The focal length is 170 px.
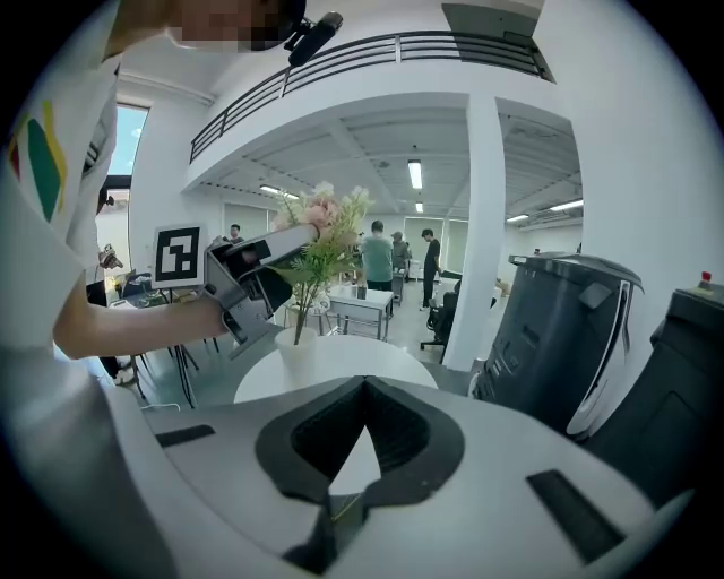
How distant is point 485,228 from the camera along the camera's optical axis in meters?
1.02

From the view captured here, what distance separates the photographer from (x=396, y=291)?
12.744ft

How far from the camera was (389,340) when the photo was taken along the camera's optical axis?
93.84 inches

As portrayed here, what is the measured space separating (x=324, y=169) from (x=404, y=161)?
1597mm

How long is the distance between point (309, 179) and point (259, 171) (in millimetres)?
1172

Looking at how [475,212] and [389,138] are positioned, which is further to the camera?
[389,138]

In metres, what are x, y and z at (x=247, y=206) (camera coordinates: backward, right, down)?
(-4.315, -3.565, -2.599)

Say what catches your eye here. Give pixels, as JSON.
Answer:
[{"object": "vase", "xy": [298, 355]}]

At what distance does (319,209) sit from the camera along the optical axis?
193 mm

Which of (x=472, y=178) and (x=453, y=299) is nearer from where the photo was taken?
(x=472, y=178)

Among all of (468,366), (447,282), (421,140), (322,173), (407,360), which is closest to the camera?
(407,360)

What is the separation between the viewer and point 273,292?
214mm

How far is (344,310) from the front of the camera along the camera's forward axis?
64.86 inches

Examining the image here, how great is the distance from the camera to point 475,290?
1.14 m

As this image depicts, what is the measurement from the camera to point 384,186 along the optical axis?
12.432 feet

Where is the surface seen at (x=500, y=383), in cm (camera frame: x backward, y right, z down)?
(-68.9, 71.4, 48.5)

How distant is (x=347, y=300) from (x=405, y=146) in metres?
2.48

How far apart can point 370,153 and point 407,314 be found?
3.04 m
